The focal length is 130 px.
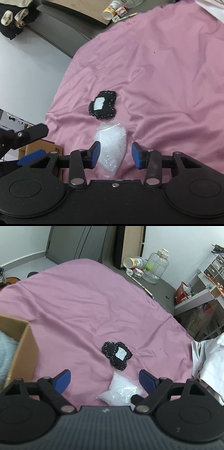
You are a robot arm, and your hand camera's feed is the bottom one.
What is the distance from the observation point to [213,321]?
0.696 meters

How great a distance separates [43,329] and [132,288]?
1.104ft

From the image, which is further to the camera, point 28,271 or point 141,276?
point 28,271

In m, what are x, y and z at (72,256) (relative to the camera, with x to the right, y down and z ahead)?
(-0.373, -0.805, 1.035)

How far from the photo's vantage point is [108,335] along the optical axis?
295mm

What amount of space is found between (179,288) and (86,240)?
87.1 cm

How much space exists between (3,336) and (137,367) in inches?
10.46

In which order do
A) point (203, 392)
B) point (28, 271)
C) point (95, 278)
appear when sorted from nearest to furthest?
point (203, 392), point (95, 278), point (28, 271)

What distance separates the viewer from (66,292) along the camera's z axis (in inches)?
12.25

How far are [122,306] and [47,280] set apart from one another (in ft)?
0.763

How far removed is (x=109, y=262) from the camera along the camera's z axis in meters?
0.584

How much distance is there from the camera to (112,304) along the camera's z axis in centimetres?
35.8

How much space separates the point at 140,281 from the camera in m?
0.631

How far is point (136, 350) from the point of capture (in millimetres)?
308

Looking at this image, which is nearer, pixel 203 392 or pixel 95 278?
pixel 203 392

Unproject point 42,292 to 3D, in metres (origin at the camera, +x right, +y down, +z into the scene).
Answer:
(-0.173, -0.115, 0.276)

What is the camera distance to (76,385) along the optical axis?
0.676 feet

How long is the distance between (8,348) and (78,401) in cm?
14.0

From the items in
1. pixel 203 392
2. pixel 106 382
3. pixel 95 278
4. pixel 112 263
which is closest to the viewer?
pixel 203 392

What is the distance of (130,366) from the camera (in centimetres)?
27.4

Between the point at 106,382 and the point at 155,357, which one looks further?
the point at 155,357

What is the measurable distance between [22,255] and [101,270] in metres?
1.124

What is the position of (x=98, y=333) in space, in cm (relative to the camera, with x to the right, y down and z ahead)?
(-3.1, -1.0, 28.7)
